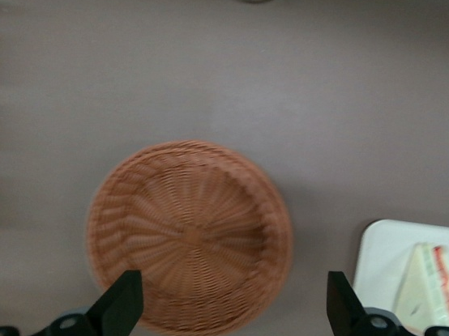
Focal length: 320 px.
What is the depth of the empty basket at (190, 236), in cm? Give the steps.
Real size ~ 28.8 cm
Opposite edges: (116, 169), (266, 306)
Apparent size = sqrt((266 - 116)**2 + (306 - 169)**2) = 203 px
Distance from the camera = focal length * real size / apparent size = 320 * 28.8 / 203 = 45.4 cm
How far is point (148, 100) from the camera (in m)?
0.481
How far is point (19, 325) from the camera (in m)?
0.514
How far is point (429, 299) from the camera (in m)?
0.484
